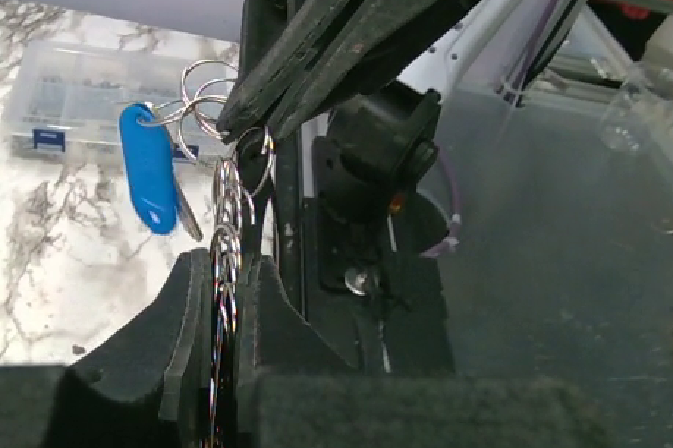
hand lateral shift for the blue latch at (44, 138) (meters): left by 0.177
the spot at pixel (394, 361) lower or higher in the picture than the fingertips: lower
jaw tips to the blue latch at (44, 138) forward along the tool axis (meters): 0.275
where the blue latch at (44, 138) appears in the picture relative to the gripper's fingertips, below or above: above
